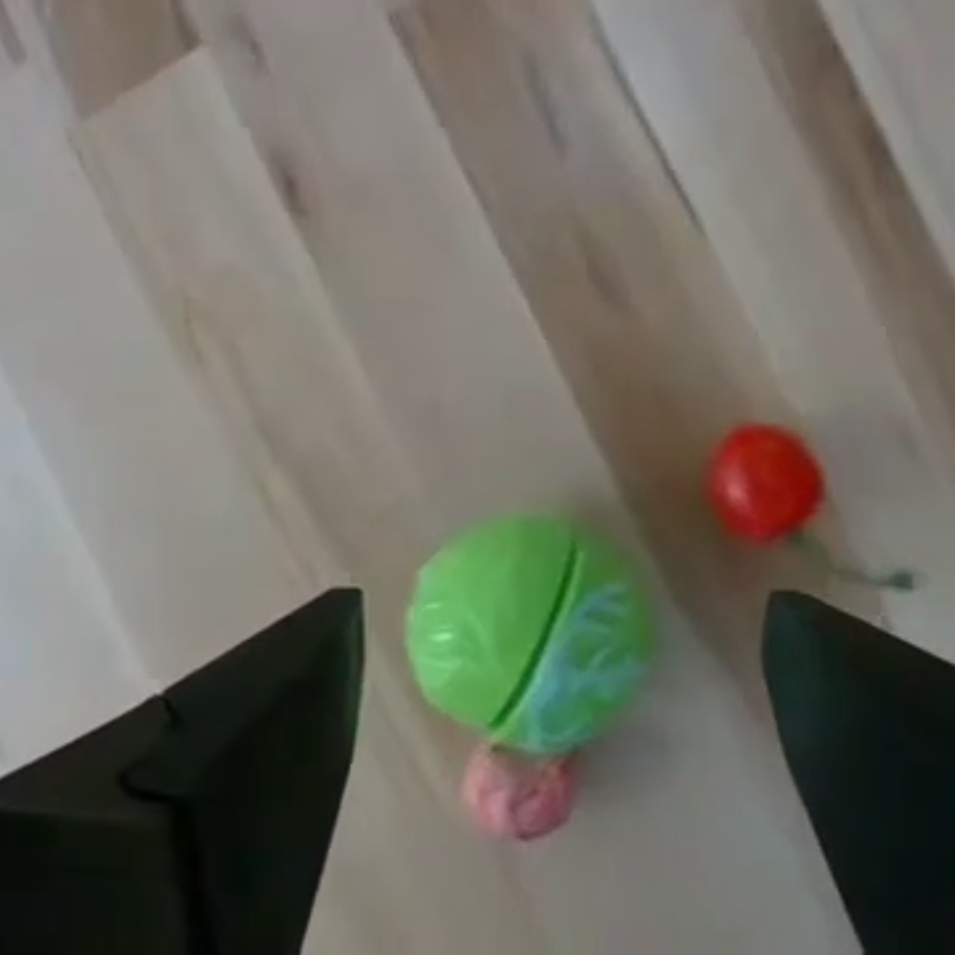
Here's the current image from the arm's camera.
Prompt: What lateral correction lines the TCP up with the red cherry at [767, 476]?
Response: Something like 0.04 meters right.

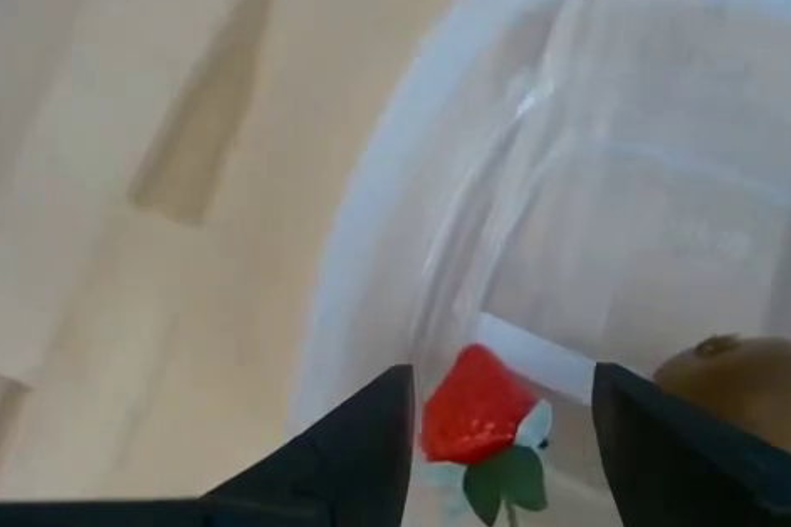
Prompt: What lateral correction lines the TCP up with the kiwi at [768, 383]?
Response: Something like 0.05 meters right.

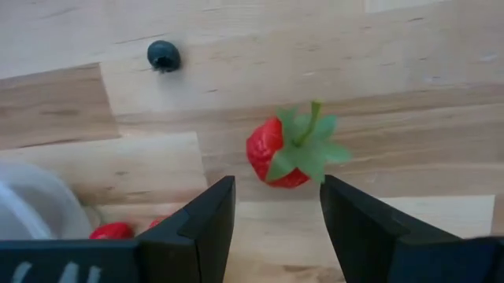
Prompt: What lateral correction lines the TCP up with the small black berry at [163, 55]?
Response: Something like 0.05 meters left.

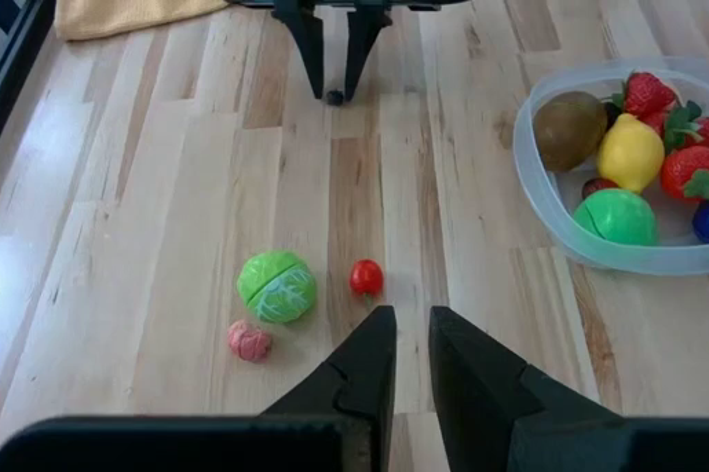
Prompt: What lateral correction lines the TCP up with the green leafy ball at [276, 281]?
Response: Something like 0.08 meters left.

